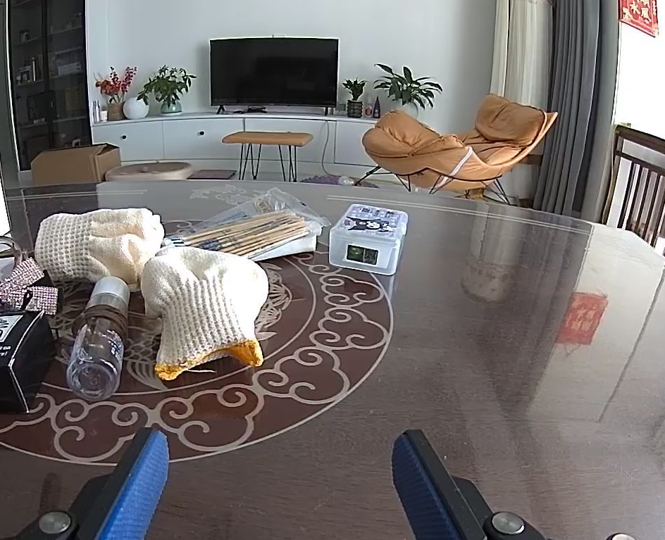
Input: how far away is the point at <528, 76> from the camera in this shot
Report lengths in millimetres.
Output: around 2375 millimetres
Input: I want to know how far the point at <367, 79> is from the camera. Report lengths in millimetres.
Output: around 2811 millimetres
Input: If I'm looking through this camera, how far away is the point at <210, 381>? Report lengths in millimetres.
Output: around 226 millimetres
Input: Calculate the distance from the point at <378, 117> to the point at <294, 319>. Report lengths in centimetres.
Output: around 287.4 centimetres
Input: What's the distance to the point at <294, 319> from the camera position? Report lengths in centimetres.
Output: around 29.2 centimetres
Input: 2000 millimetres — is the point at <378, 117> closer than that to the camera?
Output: no
